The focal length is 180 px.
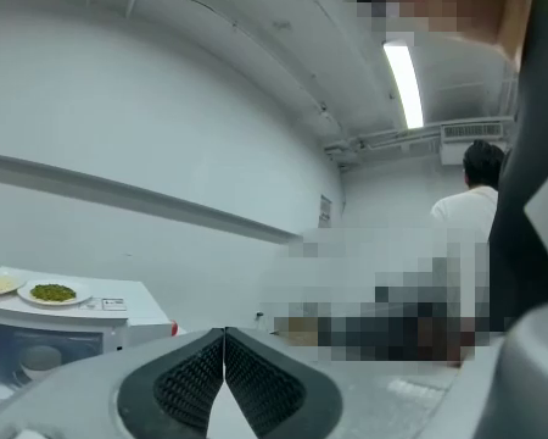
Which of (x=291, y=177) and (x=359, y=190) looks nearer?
(x=291, y=177)

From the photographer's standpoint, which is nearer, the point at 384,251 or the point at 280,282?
the point at 280,282

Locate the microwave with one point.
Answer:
(37, 339)

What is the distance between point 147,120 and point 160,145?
0.223m

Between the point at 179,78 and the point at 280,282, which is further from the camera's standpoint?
the point at 280,282

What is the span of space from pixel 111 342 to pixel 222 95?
6.683 feet

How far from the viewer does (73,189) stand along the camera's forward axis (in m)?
0.776

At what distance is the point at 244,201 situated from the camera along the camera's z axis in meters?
1.774

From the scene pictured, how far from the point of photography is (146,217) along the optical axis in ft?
3.884

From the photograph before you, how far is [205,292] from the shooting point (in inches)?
61.34

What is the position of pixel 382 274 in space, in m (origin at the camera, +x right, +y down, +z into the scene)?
(1.860, 0.873, 2.943)

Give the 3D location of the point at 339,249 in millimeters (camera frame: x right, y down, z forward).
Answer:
(1255, 549, 3542)

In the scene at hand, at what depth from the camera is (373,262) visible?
309.0 cm

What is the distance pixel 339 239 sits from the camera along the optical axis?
3576 mm

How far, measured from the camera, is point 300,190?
8.371ft

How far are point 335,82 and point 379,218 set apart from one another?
7.324 feet

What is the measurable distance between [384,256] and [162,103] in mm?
3604

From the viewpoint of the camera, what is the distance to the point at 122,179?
37.38 inches
